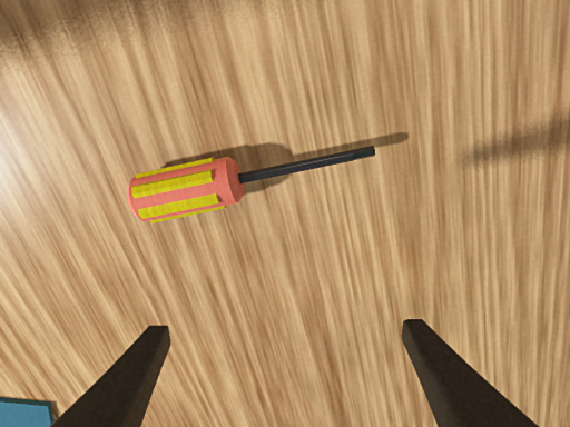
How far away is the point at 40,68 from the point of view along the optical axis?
17.0cm

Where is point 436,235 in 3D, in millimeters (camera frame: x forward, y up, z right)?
(202, -12, 83)

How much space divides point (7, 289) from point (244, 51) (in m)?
0.20

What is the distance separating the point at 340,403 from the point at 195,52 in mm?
234

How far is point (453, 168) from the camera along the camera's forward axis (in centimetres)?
18.7

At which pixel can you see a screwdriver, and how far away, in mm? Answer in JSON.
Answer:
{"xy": [210, 184], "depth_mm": 168}

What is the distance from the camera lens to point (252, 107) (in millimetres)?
176

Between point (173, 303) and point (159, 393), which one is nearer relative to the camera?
point (173, 303)

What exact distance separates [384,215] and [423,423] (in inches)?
6.52

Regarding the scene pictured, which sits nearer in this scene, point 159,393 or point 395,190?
point 395,190

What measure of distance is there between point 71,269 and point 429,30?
0.22 meters

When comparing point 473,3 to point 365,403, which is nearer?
point 473,3

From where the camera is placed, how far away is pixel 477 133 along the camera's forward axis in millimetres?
180

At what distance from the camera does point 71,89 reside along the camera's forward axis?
0.17 metres

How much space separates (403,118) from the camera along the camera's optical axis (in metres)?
0.18

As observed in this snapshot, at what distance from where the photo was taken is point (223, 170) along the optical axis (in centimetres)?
16.8

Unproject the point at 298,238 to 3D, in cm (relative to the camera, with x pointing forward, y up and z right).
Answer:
(20.4, -1.4, 0.8)

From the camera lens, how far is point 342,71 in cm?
17.0
